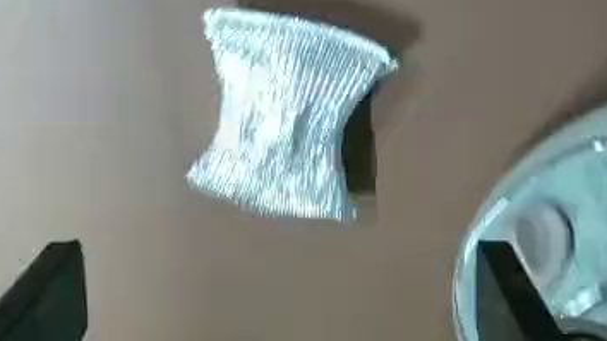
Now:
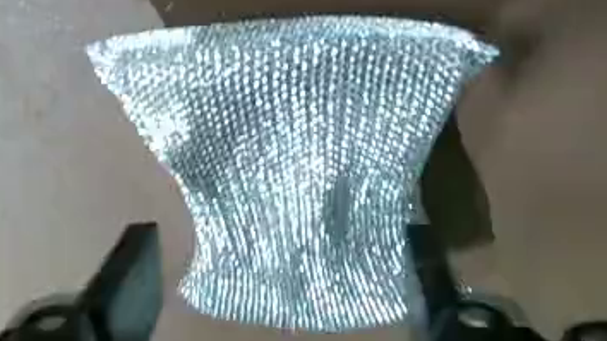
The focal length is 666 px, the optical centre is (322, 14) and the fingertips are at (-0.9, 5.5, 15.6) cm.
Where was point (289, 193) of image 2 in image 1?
[277, 118]
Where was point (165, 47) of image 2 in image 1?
[242, 19]
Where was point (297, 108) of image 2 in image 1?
[293, 68]
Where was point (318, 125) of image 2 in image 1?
[301, 80]
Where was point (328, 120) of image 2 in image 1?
[306, 79]
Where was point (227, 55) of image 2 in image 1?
[272, 34]
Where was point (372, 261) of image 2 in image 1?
[309, 168]
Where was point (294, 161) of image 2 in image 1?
[284, 97]
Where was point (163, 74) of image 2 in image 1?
[235, 34]
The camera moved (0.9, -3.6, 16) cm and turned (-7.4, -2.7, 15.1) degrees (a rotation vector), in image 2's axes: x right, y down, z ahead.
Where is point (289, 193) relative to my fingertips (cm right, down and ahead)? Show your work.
Same point in image 1: (277, 118)
Lens distortion: small
Without the rotation = (277, 118) rotated by (7.4, 2.7, -15.1) degrees = (326, 36)
Disparity in y = 36 - 193 = -157 px
Pixels from centre = 36 - 14 = 22 px
Depth = (focal length * move down - pixels from centre * move ahead) / disparity = (666 * (-3.6) - 22 * 16) / (-157) = (-2397.6 - 352) / (-157) = -2749.6 / (-157) = 17.5 cm
Right of the camera = (x - centre x) * depth / focal length = (289 - 322) * 17.5 / 666 = -0.9 cm
Down from the camera = (y - centre y) * depth / focal length = (193 - 14) * 17.5 / 666 = 4.7 cm
Offset = (right, down, depth) - fingertips = (-0.9, 4.7, 17.5) - (-0.9, 5.5, 15.6) = (0.0, -0.8, 1.9) cm
Would the fingertips close on that exact spot? no
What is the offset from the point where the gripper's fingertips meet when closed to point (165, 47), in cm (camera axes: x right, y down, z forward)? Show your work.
Same point in image 1: (242, 19)
Lens distortion: small
Without the rotation = (242, 19) rotated by (7.4, 2.7, -15.1) degrees = (266, -50)
Disparity in x = 266 - 165 = 101 px
Pixels from centre = 266 - 322 = -56 px
Depth = (focal length * move right - pixels from centre * move ahead) / disparity = (666 * 0.9 - (-56) * 16) / 101 = (599.4 - (-896)) / 101 = 1495.4 / 101 = 14.8 cm
Right of the camera = (x - centre x) * depth / focal length = (165 - 322) * 14.8 / 666 = -3.5 cm
Down from the camera = (y - centre y) * depth / focal length = (47 - 14) * 14.8 / 666 = 0.7 cm
Offset = (right, down, depth) - fingertips = (-3.5, 0.7, 14.8) - (-0.9, 5.5, 15.6) = (-2.6, -4.8, -0.8) cm
Would the fingertips close on that exact spot? no
